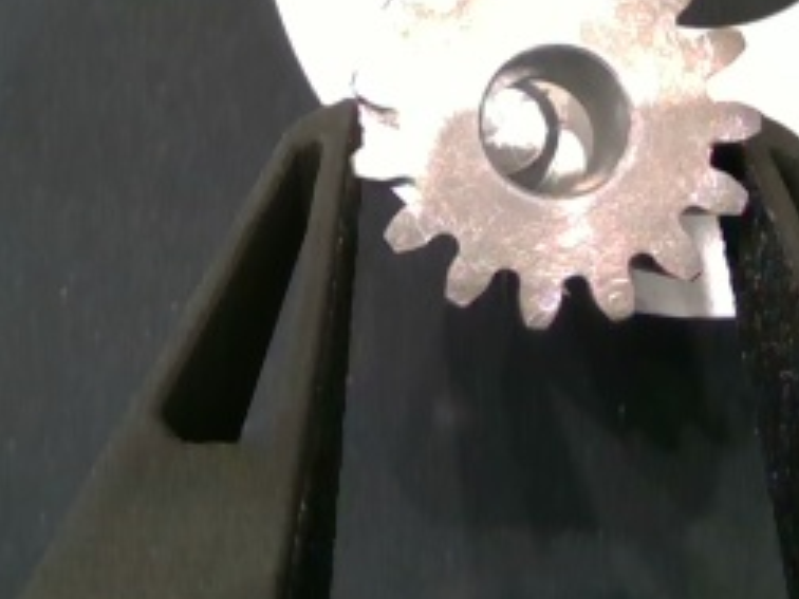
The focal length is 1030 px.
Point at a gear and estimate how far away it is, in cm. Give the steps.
Position in the image: (546, 122)
Edges: (363, 123), (759, 123)
Apparent size = 759 - 363 = 396 px
Physical size ~ 4.1 cm
Distance from the camera = focal length * physical size / apparent size = 1030 * 4.1 / 396 = 10.7 cm
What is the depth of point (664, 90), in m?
0.107
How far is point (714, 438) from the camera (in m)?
0.165
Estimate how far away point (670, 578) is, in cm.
16.3
